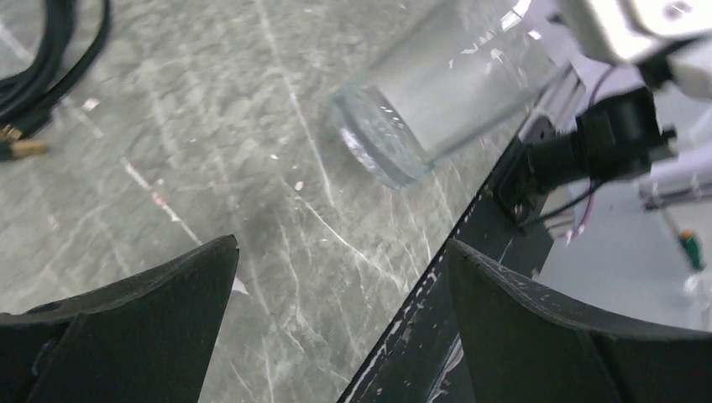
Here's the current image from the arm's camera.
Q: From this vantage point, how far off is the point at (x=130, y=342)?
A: roughly 8.0 centimeters
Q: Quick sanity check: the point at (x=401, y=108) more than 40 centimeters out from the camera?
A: no
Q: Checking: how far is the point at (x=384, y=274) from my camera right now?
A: roughly 30.9 centimeters
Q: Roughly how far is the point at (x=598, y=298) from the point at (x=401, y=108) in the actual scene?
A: roughly 42.4 centimeters
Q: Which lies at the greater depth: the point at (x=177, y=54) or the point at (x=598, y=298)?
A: the point at (x=598, y=298)
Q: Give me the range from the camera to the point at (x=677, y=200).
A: roughly 62.4 centimeters
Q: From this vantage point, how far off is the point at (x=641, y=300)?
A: roughly 55.7 centimeters
